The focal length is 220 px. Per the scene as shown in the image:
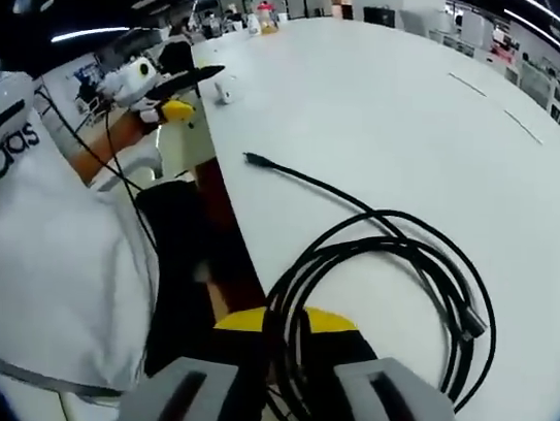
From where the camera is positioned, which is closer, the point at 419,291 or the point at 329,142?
the point at 419,291

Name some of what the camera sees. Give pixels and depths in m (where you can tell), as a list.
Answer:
- adapter (222, 92): 0.300 m
- black Type-C cable (398, 241)
- white shirt (36, 231)

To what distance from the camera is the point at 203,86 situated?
0.415 m

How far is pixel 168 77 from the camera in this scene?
12.08 inches

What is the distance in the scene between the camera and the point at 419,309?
112 mm

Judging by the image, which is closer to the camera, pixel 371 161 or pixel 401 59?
pixel 371 161

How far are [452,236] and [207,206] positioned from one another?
39.0 centimetres

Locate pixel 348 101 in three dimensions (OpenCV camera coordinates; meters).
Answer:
(0.095, -0.154, 0.269)

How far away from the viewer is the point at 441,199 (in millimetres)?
157

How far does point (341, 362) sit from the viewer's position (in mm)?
60

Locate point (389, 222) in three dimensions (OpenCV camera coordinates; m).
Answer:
(0.082, 0.009, 0.150)

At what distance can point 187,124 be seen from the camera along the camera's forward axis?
195.5cm

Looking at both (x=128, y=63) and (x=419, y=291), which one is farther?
(x=128, y=63)

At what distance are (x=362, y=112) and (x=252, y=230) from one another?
0.207m

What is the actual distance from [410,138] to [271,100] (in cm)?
20.4

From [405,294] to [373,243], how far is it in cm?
4.3

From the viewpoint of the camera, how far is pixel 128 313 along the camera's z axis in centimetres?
21.8

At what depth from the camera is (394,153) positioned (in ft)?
0.648
